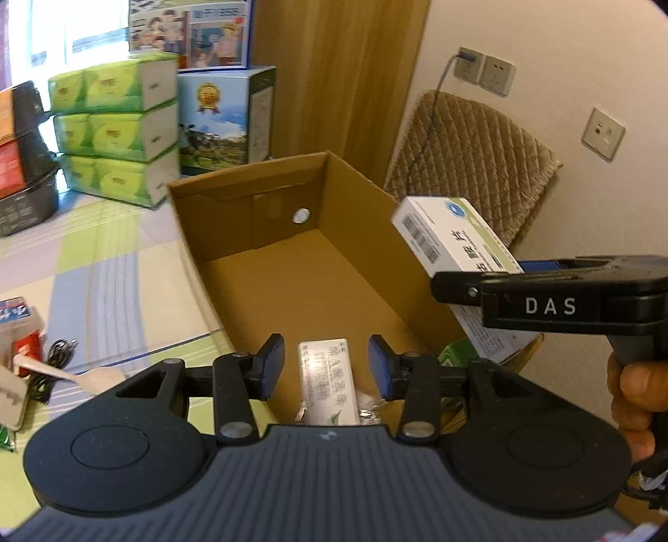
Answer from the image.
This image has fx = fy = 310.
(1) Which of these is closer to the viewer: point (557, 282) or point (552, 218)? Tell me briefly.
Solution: Of point (552, 218) and point (557, 282), the one nearer the lens is point (557, 282).
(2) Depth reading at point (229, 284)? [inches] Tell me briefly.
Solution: Measured from the camera, point (229, 284) is 14.8 inches away.
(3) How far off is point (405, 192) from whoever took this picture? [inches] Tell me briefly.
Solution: In camera coordinates, point (405, 192) has a depth of 33.5 inches.
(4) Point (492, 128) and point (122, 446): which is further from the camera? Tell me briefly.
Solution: Of point (492, 128) and point (122, 446), the more distant from the viewpoint is point (492, 128).
